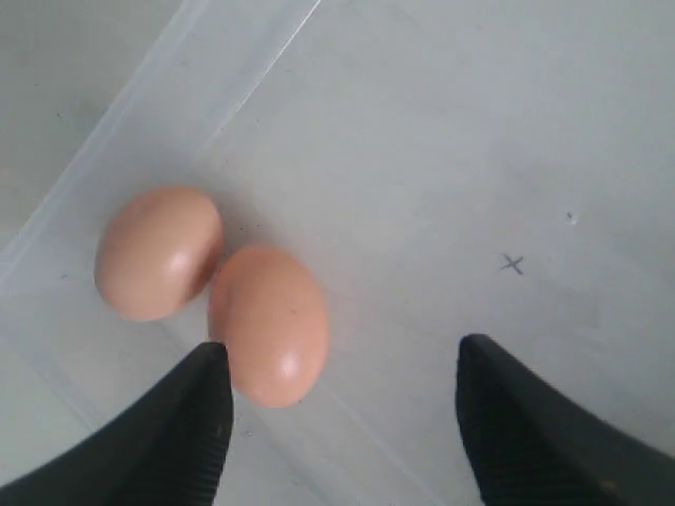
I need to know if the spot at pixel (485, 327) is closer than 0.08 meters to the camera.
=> No
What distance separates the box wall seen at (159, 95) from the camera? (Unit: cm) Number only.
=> 22.7
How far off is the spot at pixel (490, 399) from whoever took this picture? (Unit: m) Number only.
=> 0.097
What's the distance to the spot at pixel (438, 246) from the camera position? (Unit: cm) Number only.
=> 20.5
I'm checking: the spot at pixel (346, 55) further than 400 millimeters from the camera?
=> No
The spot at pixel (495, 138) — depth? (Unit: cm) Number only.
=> 19.9
